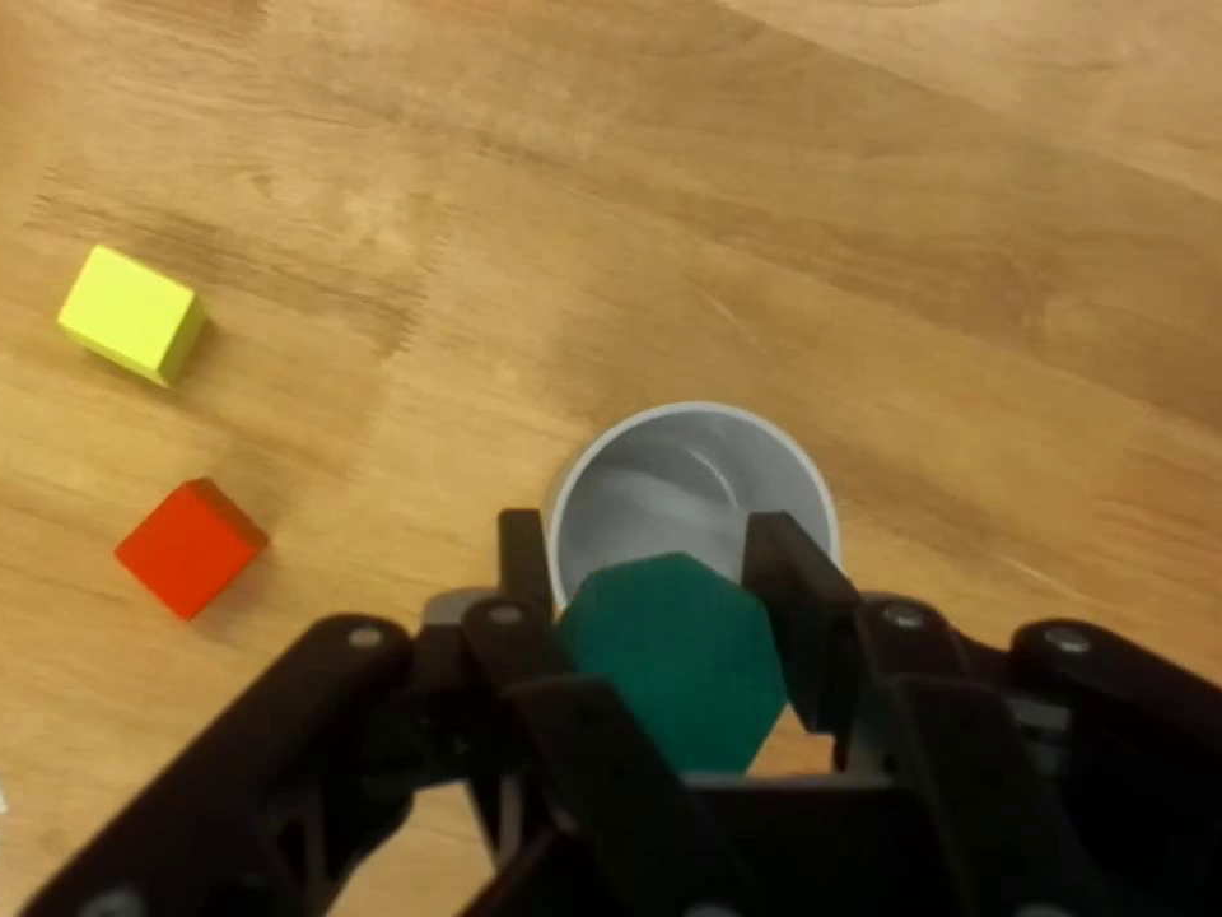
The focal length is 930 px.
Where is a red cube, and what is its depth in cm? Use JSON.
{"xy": [186, 548], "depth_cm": 29.5}
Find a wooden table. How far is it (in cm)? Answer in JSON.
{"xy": [368, 153], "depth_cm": 32.1}
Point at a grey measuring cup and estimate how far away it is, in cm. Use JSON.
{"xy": [662, 496], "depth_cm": 32.6}
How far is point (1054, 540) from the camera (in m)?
0.345
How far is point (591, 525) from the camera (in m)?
0.324
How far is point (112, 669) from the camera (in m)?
0.324
